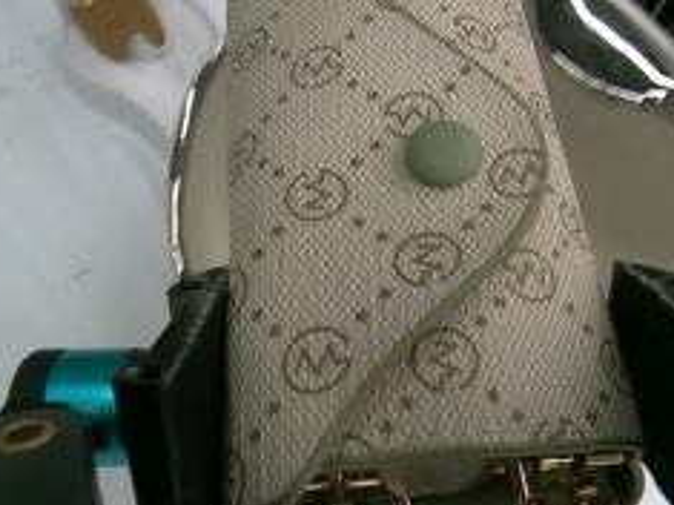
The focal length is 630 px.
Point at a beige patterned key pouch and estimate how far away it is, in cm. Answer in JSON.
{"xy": [425, 365], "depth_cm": 8.5}
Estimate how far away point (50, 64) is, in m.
0.234
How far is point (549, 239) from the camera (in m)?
0.094
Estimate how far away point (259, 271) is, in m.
0.092
